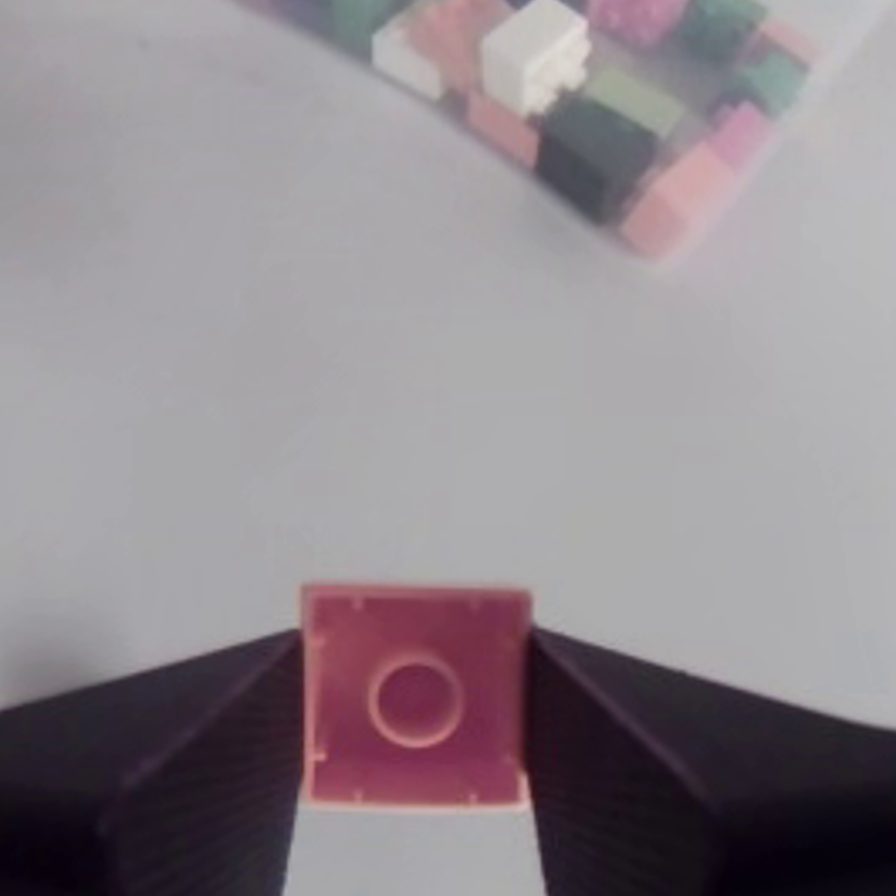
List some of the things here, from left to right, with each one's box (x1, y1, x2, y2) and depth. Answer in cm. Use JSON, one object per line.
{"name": "white toy block", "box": [372, 17, 446, 101], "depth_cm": 26.0}
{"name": "light green toy block", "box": [582, 68, 686, 139], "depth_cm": 19.7}

